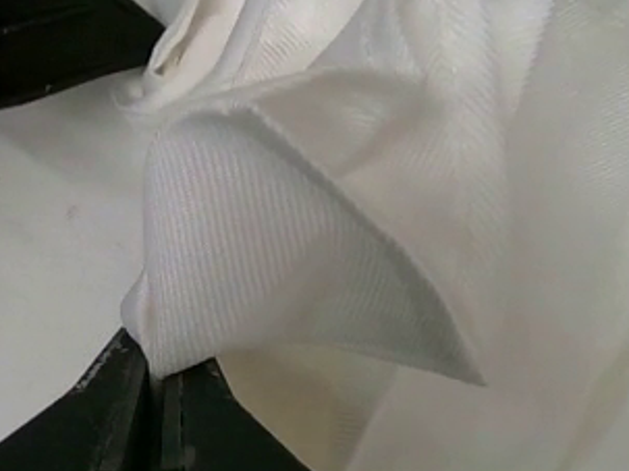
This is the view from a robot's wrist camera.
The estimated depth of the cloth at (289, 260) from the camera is 5.2 in.
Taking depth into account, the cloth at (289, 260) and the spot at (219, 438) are 1.8 in apart.
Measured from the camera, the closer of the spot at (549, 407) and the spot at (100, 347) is the spot at (549, 407).
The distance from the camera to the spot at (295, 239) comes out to 5.3 in.
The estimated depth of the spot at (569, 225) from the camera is 10.0 in.
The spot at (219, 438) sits 3.6 in from the camera.
